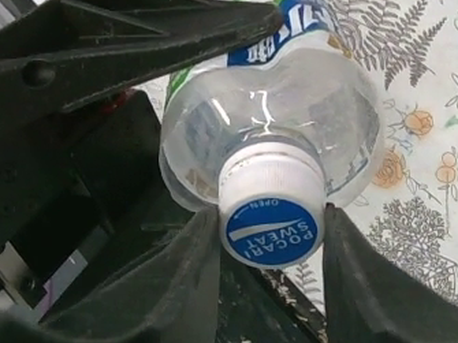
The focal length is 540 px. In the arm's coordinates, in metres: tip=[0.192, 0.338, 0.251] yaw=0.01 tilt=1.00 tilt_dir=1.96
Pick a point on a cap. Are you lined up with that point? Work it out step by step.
Cap: pixel (271, 181)
Where the gripper would land, going straight down: (274, 221)
Error right in the image ≈ 0.004 m
Error up in the image ≈ 0.012 m
Image right, in the arm's axes = (cos(yaw), sin(yaw)) = (cos(0.01), sin(0.01)) = (1.000, 0.010)
Image up, in the arm's axes = (-sin(yaw), cos(yaw)) = (-0.010, 1.000)
Move = error right × image right + error up × image up = 0.004 × (1.000, 0.010) + 0.012 × (-0.010, 1.000) = (0.004, 0.012) m
New position = tip + move = (0.192, 0.338) + (0.004, 0.012) = (0.196, 0.350) m
Distance to move = √(0.004² + 0.012²) = 0.013 m
Lined up (within 0.02 m)? 0.013 < 0.02, so yes
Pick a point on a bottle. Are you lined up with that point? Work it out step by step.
Bottle: pixel (271, 133)
Where the gripper would land, going straight down: (274, 221)
Error right in the image ≈ -0.004 m
Error up in the image ≈ 0.025 m
Image right, in the arm's axes = (cos(yaw), sin(yaw)) = (cos(0.01), sin(0.01)) = (1.000, 0.010)
Image up, in the arm's axes = (-sin(yaw), cos(yaw)) = (-0.010, 1.000)
Move = error right × image right + error up × image up = -0.004 × (1.000, 0.010) + 0.025 × (-0.010, 1.000) = (-0.004, 0.025) m
New position = tip + move = (0.192, 0.338) + (-0.004, 0.025) = (0.188, 0.363) m
Distance to move = √((-0.004)² + 0.025²) = 0.025 m
Lined up (within 0.02 m)? 0.025 ≥ 0.02, so no
